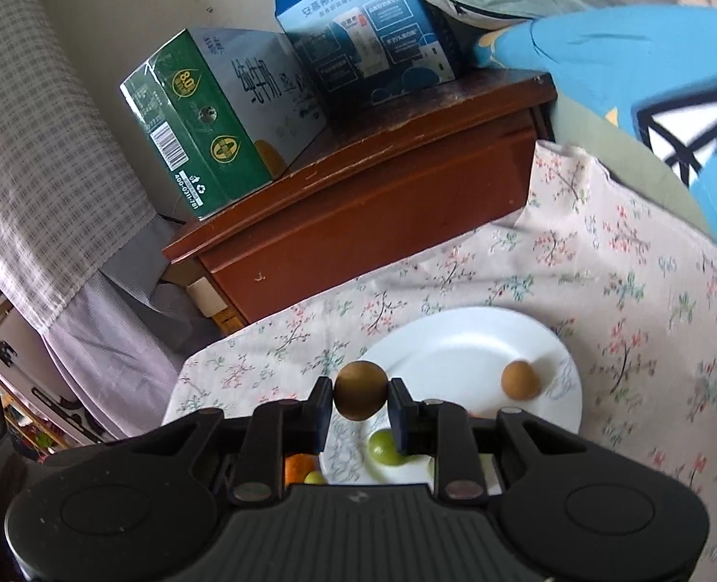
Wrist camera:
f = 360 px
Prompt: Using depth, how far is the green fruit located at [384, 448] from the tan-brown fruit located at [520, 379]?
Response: 10.5 centimeters

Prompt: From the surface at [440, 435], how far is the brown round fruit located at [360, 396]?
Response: 5.8 centimeters

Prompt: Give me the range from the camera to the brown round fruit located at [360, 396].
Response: 13.3 centimeters

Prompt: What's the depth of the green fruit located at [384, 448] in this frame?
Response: 23.1 centimeters

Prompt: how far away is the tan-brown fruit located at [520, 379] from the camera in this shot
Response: 22.4 centimeters

